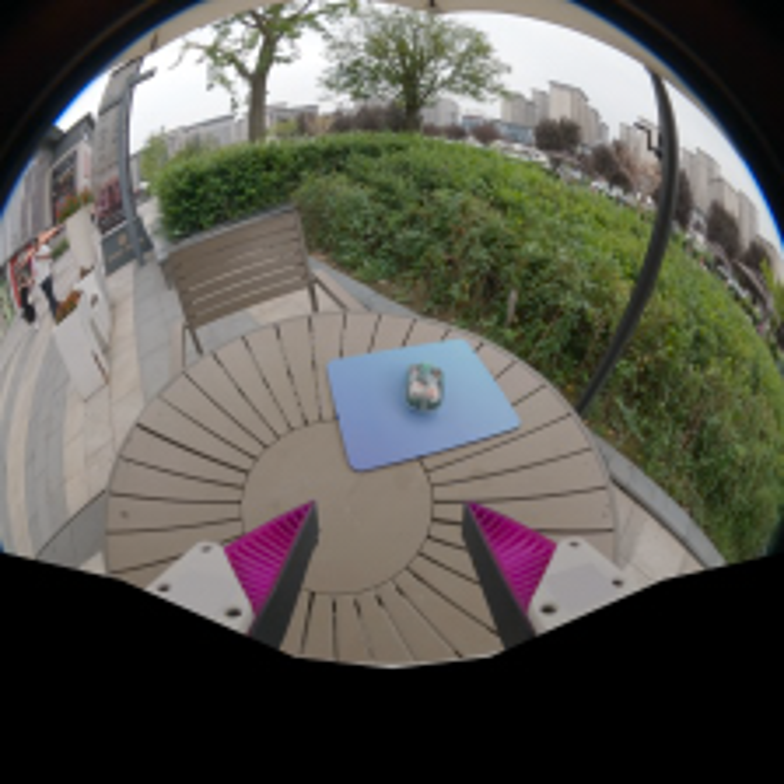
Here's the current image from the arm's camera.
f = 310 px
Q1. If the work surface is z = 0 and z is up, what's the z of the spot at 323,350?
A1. 0.0 centimetres

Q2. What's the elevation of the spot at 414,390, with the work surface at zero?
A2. 3.2 centimetres

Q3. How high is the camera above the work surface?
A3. 35.7 centimetres

